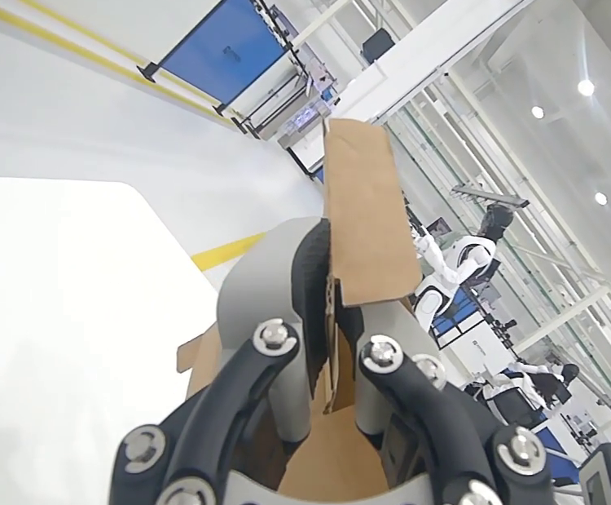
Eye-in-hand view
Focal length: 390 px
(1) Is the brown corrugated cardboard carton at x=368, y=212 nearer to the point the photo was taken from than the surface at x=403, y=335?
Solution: No
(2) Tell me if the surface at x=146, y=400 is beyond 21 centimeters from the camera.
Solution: Yes
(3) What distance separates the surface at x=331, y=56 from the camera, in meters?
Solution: 5.672 meters
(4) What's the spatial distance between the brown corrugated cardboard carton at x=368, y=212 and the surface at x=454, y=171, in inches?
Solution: 253.9 inches
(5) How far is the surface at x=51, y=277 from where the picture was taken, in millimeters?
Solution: 418 millimeters
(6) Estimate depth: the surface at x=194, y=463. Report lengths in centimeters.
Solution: 6.7 centimeters
